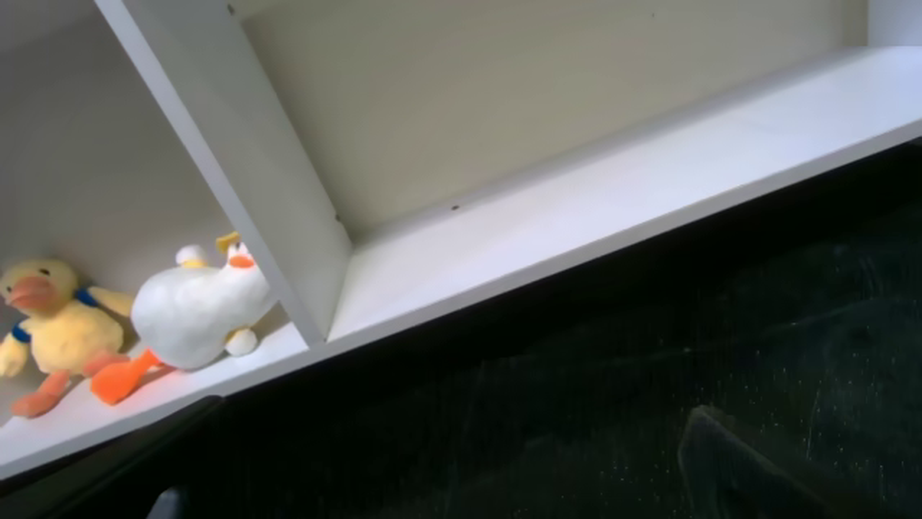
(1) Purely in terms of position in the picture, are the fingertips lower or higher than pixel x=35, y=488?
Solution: Higher.
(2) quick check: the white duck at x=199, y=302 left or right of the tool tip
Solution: Left.
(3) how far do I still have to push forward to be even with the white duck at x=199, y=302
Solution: 8 inches.
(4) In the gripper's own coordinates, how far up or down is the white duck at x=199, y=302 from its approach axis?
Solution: 4 inches down.
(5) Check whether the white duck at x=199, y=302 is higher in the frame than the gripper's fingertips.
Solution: Yes.
